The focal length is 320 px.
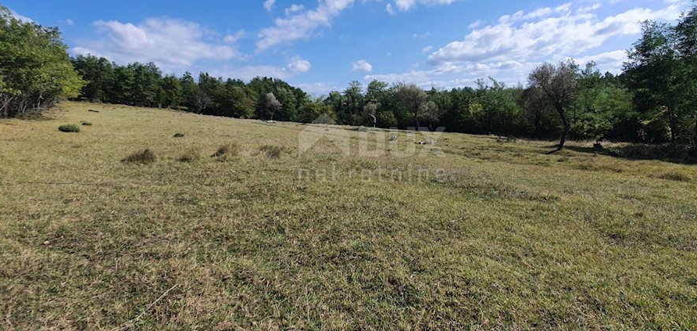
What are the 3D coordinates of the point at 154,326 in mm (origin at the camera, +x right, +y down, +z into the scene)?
(-2131, 1777, 3846)

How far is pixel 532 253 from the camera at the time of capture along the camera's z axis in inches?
211

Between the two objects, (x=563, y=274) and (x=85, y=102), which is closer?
(x=563, y=274)

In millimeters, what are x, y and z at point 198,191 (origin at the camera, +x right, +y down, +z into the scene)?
(-4262, 707, 9661)

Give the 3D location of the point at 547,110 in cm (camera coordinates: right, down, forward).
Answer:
(2347, -646, 3512)

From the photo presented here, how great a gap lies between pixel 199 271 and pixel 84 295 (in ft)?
4.29

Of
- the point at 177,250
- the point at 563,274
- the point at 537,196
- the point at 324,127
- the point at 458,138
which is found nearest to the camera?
the point at 563,274

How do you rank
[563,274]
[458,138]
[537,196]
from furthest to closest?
[458,138]
[537,196]
[563,274]

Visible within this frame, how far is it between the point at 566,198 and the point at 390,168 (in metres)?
6.57

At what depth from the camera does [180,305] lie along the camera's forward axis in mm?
4223

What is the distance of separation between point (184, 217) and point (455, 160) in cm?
1376

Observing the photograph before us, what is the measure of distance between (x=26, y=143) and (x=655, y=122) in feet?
166

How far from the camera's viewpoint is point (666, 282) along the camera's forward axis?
4247mm

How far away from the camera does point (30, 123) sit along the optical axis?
2793 centimetres

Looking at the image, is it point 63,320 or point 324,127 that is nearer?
point 63,320

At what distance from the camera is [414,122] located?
178 ft

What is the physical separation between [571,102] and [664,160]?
827cm

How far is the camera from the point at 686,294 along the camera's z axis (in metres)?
3.94

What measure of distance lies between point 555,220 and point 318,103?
7502cm

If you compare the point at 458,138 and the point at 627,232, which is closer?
the point at 627,232

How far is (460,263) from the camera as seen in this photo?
16.6ft

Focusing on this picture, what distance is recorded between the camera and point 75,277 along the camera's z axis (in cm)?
496

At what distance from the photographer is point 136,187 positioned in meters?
9.94
